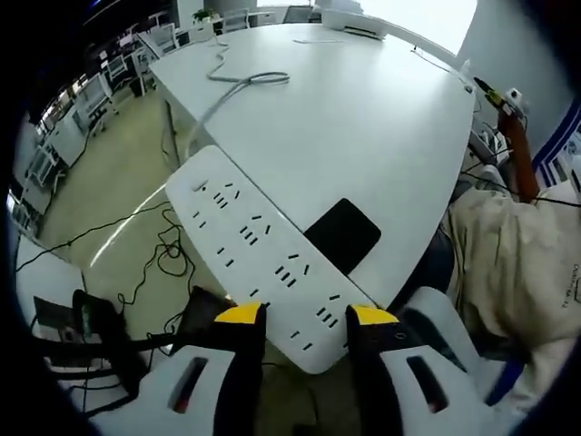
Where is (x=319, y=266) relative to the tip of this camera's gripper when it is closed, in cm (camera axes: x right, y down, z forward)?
(1.4, -1.6, 1.0)

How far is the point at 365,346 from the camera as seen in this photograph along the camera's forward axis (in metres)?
0.066

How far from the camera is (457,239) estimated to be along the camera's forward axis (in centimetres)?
31.8

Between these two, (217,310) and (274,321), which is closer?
(274,321)

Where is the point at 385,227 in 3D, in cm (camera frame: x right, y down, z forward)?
(7.7, 0.9, 16.7)

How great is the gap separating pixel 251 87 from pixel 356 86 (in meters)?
0.189

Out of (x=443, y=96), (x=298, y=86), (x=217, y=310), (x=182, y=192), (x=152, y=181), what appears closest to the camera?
(x=182, y=192)

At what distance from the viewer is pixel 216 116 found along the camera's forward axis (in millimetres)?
218

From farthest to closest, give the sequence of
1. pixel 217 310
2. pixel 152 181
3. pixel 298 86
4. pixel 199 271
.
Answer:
pixel 152 181 > pixel 199 271 > pixel 217 310 > pixel 298 86

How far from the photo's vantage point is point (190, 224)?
0.144 metres

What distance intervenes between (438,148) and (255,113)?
0.281 meters

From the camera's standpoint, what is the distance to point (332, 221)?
6.48 inches

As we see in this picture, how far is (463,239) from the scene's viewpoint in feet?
1.012

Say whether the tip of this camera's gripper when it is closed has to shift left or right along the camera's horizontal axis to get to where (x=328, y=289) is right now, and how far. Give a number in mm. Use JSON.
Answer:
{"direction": "right", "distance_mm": 20}

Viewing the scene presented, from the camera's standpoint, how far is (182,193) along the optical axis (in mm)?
154

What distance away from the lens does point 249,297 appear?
0.410 feet

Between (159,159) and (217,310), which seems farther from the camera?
(159,159)

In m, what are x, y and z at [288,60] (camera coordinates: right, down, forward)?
(-0.035, -0.367, 0.332)

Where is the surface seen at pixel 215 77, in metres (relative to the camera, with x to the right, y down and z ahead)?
(-0.177, -0.283, 0.276)

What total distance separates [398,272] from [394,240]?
31 mm

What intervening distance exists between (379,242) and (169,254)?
1053 millimetres

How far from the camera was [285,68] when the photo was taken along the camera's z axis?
303 mm

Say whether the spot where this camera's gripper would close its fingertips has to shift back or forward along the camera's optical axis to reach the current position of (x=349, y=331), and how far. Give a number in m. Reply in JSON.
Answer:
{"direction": "back", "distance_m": 0.026}

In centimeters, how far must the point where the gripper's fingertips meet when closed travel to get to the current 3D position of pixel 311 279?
1.3

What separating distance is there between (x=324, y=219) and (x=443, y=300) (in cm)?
24.5

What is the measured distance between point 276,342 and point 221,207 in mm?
114

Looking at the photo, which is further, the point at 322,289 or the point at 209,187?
the point at 209,187
